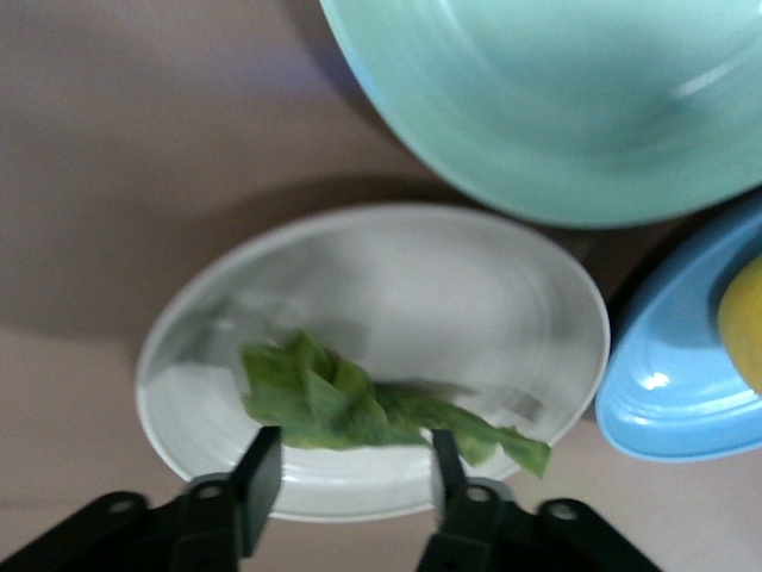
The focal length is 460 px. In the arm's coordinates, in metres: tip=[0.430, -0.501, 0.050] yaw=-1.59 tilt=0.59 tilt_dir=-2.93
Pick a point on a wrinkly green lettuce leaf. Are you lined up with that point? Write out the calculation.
Wrinkly green lettuce leaf: pixel (307, 390)
Going straight down, the gripper lands at: (350, 425)
Error right in the picture ≈ -0.014 m
Error up in the picture ≈ 0.021 m
Picture right, in the arm's axes = (cos(yaw), sin(yaw)) = (cos(-1.59), sin(-1.59)) = (-0.019, -1.000)
Picture up, in the arm's axes = (-sin(yaw), cos(yaw)) = (1.000, -0.019)
Move = error right × picture right + error up × picture up = -0.014 × (-0.019, -1.000) + 0.021 × (1.000, -0.019) = (0.021, 0.014) m
Target = tip + move = (0.430, -0.501) + (0.021, 0.014) = (0.451, -0.487) m
Distance to move = √(0.021² + 0.014²) = 0.025 m
Lined up (within 0.02 m)? 0.025 ≥ 0.02, so no
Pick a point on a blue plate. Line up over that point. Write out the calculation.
Blue plate: pixel (673, 402)
Going straight down, the gripper lands at: (350, 425)
Error right in the picture ≈ 0.188 m
Error up in the picture ≈ -0.066 m (as if seen from straight overhead; perspective puts the point's pixel above the landing spot)
Picture right, in the arm's axes = (cos(yaw), sin(yaw)) = (cos(-1.59), sin(-1.59)) = (-0.019, -1.000)
Picture up, in the arm's axes = (-sin(yaw), cos(yaw)) = (1.000, -0.019)
Move = error right × picture right + error up × picture up = 0.188 × (-0.019, -1.000) + (-0.066) × (1.000, -0.019) = (-0.070, -0.187) m
Target = tip + move = (0.430, -0.501) + (-0.070, -0.187) = (0.360, -0.688) m
Distance to move = √((-0.070)² + (-0.187)²) = 0.200 m
Lined up to begin with (within 0.02 m)? 0.200 ≥ 0.02, so no
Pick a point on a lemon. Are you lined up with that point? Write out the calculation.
Lemon: pixel (739, 315)
Going straight down, the gripper lands at: (350, 425)
Error right in the picture ≈ 0.173 m
Error up in the picture ≈ 0.018 m
Picture right, in the arm's axes = (cos(yaw), sin(yaw)) = (cos(-1.59), sin(-1.59)) = (-0.019, -1.000)
Picture up, in the arm's axes = (-sin(yaw), cos(yaw)) = (1.000, -0.019)
Move = error right × picture right + error up × picture up = 0.173 × (-0.019, -1.000) + 0.018 × (1.000, -0.019) = (0.015, -0.173) m
Target = tip + move = (0.430, -0.501) + (0.015, -0.173) = (0.445, -0.674) m
Distance to move = √(0.015² + (-0.173)²) = 0.174 m
Lined up (within 0.02 m)? 0.174 ≥ 0.02, so no
